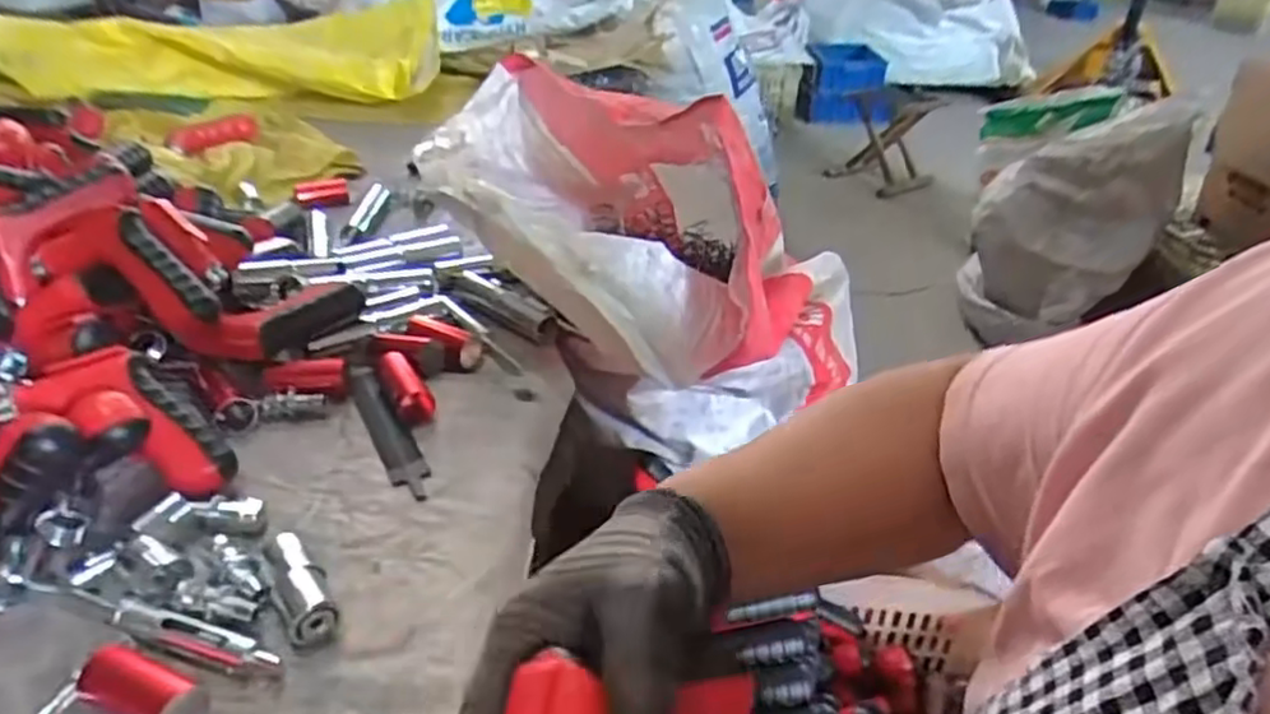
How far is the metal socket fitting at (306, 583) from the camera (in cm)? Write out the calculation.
Opposite edges: (276, 533), (322, 645)
True size ~ 6.9 cm
Apparent size = sqrt((322 - 276)**2 + (645 - 533)**2) = 121 px
Focal length ~ 800 px
Distance from the camera = focal length * true size / apparent size = 800 * 6.9 / 121 = 45.6 cm
